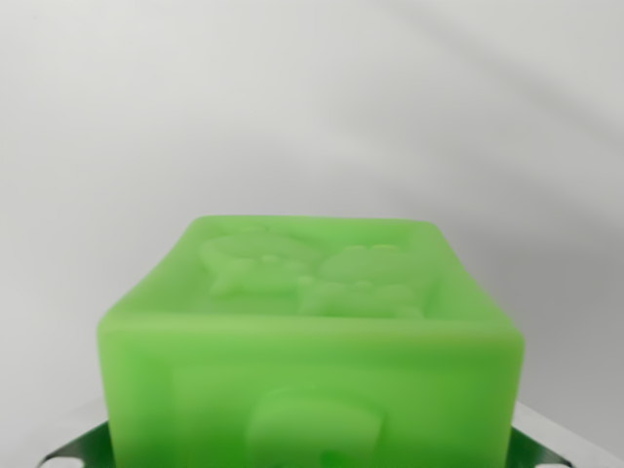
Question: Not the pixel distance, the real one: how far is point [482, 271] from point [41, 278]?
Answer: The straight-line distance between point [482, 271] and point [41, 278] is 0.252 m.

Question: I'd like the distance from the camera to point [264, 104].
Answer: The estimated depth of point [264, 104] from the camera is 0.258 m.

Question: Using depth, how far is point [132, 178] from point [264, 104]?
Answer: The straight-line distance between point [132, 178] and point [264, 104] is 0.083 m.

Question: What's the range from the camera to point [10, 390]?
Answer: Judging by eye, point [10, 390] is 0.302 m from the camera.

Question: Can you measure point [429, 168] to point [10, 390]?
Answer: The real-world distance between point [429, 168] and point [10, 390] is approximately 0.282 m.

